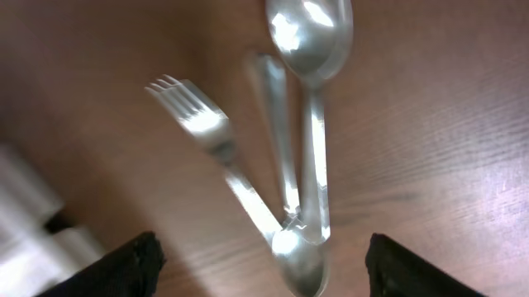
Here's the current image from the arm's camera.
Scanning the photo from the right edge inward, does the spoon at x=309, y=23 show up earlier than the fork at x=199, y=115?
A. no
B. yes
B. yes
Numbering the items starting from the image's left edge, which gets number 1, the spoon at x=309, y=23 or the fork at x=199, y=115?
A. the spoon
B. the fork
B. the fork
